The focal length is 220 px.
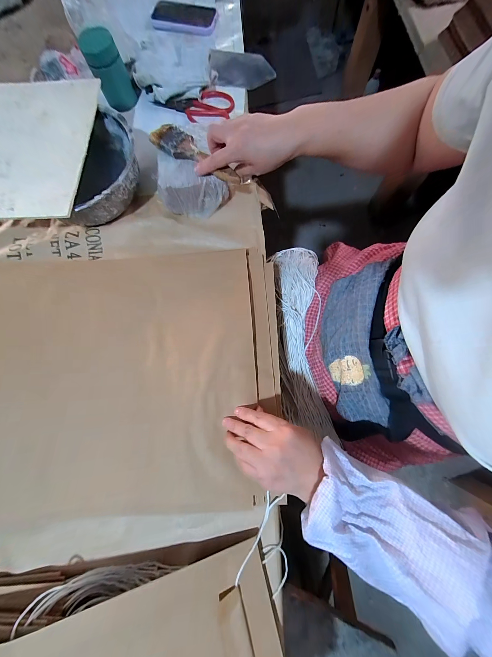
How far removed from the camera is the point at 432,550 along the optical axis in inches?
7.86

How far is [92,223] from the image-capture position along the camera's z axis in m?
0.40

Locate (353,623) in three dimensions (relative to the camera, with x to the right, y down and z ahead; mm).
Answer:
(223, 610, 458)

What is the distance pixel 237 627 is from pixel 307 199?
1.29 meters

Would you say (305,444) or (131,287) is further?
(131,287)

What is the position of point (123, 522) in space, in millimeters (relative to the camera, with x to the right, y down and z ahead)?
(-170, 268, 306)

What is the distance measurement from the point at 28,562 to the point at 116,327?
0.34 metres

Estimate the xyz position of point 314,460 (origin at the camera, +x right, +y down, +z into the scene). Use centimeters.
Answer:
(7.9, 15.3, 25.6)

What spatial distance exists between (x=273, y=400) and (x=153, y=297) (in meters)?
0.24

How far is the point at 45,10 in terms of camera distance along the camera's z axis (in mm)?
622

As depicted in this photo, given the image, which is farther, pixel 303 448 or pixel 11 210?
pixel 11 210

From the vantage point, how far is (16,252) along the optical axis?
1.350ft

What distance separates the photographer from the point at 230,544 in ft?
0.93

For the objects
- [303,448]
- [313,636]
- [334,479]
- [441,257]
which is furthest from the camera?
[313,636]

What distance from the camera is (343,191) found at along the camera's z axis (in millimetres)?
1045

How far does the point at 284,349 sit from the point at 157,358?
0.24 meters

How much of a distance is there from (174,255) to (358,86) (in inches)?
55.62

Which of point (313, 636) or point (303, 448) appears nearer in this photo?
point (303, 448)

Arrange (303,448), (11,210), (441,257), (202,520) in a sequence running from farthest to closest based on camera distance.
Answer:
1. (11,210)
2. (202,520)
3. (303,448)
4. (441,257)

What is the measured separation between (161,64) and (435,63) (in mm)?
866

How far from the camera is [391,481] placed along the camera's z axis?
0.23m

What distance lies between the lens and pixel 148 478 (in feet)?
0.94

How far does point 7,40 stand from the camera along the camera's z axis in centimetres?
56.9
